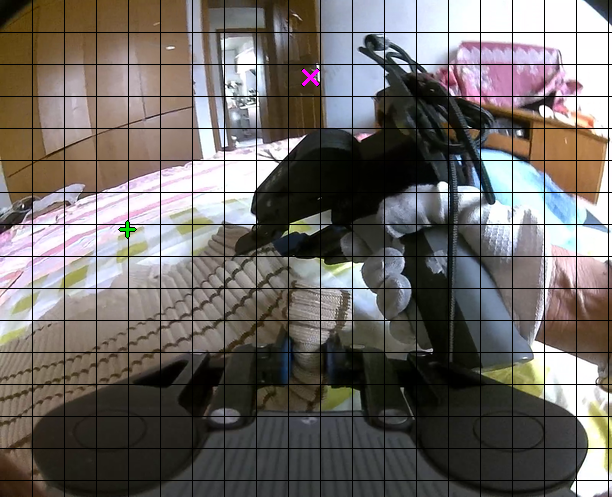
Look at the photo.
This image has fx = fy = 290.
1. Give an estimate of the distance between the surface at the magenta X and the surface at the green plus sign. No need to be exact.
2.43m.
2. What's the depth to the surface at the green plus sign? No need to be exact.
0.50m.
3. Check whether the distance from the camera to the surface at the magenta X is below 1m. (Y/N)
N.
